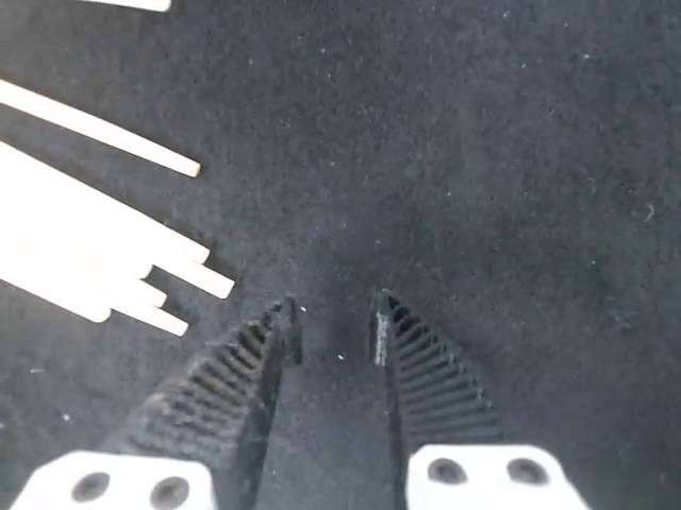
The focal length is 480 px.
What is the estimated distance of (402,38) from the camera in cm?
13.5

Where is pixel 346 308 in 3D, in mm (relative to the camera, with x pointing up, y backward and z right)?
(-18, -142, 4)

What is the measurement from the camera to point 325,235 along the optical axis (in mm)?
140

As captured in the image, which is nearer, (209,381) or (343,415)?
(209,381)

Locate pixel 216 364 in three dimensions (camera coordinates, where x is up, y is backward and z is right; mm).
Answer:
(-24, -101, -25)

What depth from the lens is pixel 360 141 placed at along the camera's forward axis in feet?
0.454

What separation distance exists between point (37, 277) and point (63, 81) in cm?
5.7

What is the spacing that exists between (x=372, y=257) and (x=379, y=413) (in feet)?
0.153

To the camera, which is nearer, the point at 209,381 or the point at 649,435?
the point at 209,381

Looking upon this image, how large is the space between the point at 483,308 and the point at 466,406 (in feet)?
0.193

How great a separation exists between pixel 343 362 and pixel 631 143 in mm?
107

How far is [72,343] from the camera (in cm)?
14.2

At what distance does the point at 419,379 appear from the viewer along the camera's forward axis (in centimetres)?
9.8

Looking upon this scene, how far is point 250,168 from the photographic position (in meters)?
0.139

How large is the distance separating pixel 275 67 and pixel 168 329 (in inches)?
3.20

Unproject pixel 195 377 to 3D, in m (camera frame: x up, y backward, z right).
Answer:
(-0.026, -0.097, -0.028)

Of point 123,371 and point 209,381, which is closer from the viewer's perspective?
point 209,381

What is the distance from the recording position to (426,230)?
14.2 centimetres

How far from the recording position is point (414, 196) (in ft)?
0.463

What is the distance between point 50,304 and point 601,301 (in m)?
0.163

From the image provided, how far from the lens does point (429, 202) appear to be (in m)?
0.142
